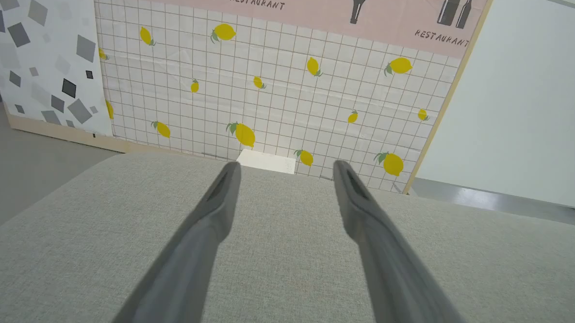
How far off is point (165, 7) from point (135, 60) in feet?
0.727

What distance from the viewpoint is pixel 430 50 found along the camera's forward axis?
73.6 centimetres

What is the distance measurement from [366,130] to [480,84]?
51.2 centimetres

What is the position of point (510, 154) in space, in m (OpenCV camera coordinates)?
(0.983, -0.029, 1.047)

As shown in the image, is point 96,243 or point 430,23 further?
point 430,23

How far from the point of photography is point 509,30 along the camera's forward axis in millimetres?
828

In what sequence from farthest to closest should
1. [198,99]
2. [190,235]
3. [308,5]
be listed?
[198,99], [308,5], [190,235]

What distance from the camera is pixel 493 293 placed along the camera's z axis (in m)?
0.266

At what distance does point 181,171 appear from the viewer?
0.382 metres

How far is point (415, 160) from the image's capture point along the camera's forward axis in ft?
2.979

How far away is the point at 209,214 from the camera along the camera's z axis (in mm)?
78

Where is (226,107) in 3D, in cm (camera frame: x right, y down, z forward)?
(-22.6, -20.3, 86.5)

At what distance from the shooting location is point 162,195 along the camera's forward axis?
1.050 ft

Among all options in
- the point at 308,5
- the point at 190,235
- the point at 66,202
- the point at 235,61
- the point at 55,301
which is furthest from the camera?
the point at 235,61

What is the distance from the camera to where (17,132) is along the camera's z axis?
100.1 cm

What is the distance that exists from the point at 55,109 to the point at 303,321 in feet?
4.210

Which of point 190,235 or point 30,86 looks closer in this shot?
point 190,235

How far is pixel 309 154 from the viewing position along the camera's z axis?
932 millimetres

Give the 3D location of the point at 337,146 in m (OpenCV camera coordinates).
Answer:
(0.190, -0.059, 0.907)

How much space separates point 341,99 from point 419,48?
28.1cm

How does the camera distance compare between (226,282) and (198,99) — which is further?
(198,99)

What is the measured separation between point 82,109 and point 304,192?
1.054 metres

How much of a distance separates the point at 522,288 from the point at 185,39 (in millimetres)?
967
